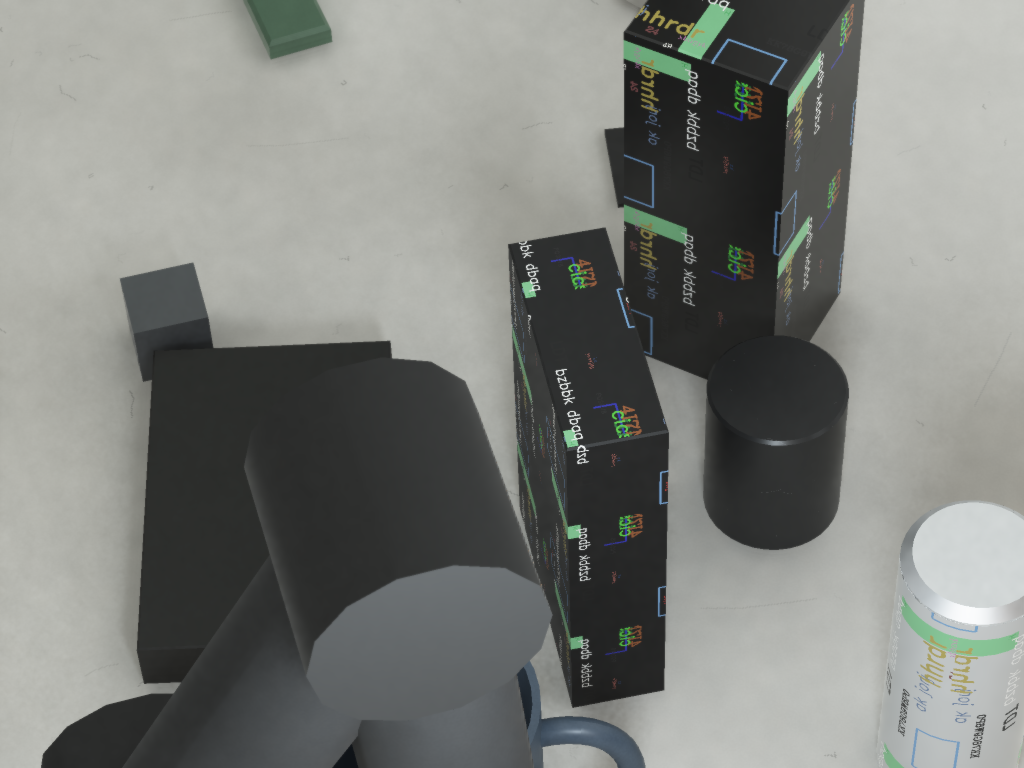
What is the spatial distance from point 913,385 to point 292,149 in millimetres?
302

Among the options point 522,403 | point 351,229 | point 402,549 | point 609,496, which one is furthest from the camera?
point 351,229

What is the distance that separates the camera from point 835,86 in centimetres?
117.8

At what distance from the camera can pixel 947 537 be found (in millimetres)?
1056

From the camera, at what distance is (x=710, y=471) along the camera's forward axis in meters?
1.21

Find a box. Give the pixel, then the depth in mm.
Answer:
(736, 170), 1169 mm

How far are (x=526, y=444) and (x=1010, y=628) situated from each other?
21.6 centimetres

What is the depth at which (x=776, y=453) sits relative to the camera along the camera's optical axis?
117.0 centimetres

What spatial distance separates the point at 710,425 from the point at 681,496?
6.0 cm

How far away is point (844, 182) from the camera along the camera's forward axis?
1.24 metres

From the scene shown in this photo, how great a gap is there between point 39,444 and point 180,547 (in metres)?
0.10

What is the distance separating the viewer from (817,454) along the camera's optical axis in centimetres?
117.7

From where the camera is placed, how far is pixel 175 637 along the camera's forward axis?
1171 millimetres

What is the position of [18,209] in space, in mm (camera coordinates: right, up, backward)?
(-219, 77, -1349)

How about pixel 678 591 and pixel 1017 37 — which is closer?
pixel 678 591

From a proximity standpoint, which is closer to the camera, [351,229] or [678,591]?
[678,591]

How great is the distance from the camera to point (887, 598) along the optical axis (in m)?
1.20

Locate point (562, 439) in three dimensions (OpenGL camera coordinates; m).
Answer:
(0.017, -0.019, -1.053)
